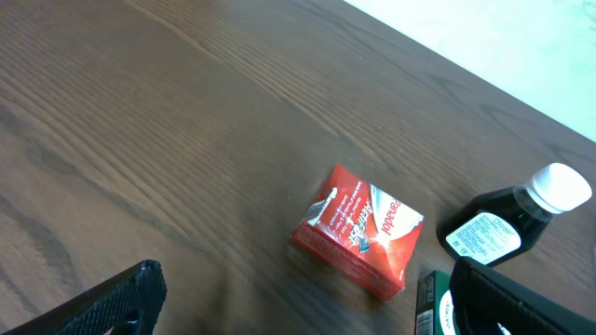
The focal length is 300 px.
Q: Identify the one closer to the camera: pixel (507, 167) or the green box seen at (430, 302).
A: the green box seen at (430, 302)
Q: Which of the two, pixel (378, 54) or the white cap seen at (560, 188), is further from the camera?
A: pixel (378, 54)
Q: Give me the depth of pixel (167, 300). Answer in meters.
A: approximately 0.186m
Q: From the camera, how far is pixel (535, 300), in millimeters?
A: approximately 65mm
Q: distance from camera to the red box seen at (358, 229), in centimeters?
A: approximately 21.9cm
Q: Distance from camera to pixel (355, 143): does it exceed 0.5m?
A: no
